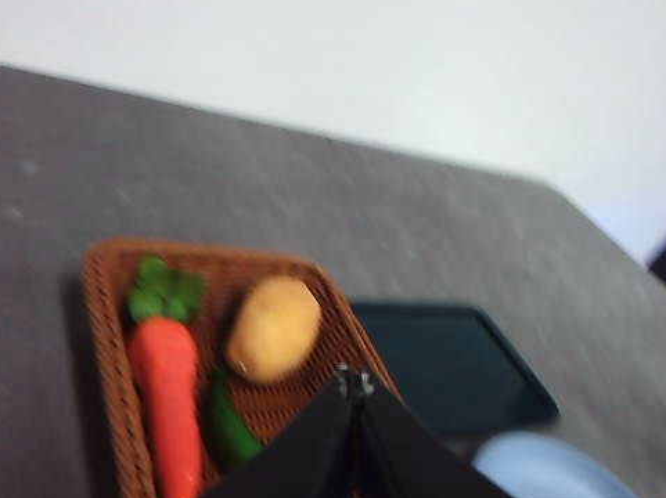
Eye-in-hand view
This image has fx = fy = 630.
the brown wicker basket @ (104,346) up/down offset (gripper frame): Down 10cm.
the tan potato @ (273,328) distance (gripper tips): 30cm.
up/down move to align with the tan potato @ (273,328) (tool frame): Down 12cm.
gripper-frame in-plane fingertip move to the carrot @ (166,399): Left 11cm and down 14cm.
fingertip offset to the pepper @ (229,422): Left 8cm, down 16cm and forward 22cm.
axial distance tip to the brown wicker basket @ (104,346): 21cm.
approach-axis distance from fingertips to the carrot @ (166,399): 21cm.
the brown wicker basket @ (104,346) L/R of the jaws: Left.
